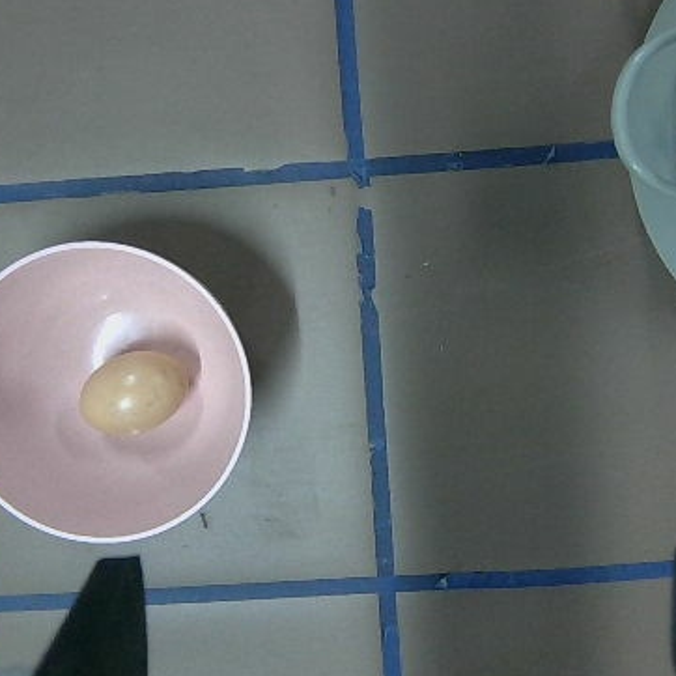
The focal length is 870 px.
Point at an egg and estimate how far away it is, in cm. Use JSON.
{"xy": [137, 389], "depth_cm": 44.9}
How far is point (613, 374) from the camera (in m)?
0.479
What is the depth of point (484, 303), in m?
0.478
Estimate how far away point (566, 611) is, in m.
0.494
